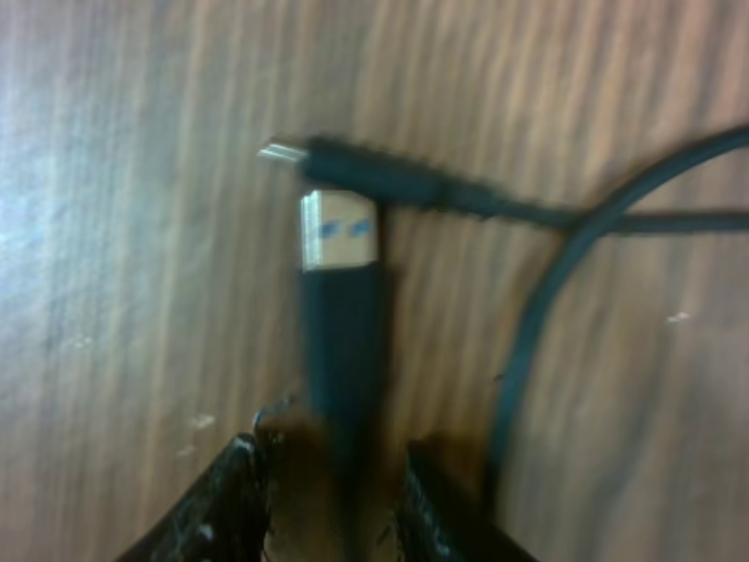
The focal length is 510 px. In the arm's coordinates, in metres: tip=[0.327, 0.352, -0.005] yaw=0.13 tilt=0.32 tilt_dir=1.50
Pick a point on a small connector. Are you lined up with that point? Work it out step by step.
Small connector: pixel (337, 211)
Going straight down, the gripper lands at: (336, 457)
Gap right in the picture ≈ 0.000 m
Gap up in the picture ≈ 0.046 m
Picture right, in the arm's axes = (cos(yaw), sin(yaw)) = (cos(0.13), sin(0.13)) = (0.992, 0.130)
Picture up, in the arm's axes = (-sin(yaw), cos(yaw)) = (-0.130, 0.992)
Move = gap right × picture right + gap up × picture up = 0.000 × (0.992, 0.130) + 0.046 × (-0.130, 0.992) = (-0.006, 0.046) m
Target = tip + move = (0.327, 0.352) + (-0.006, 0.046) = (0.321, 0.398) m
Length of the move = √((-0.006)² + 0.046²) = 0.046 m
Lined up (within 0.02 m)? 0.046 ≥ 0.02, so no
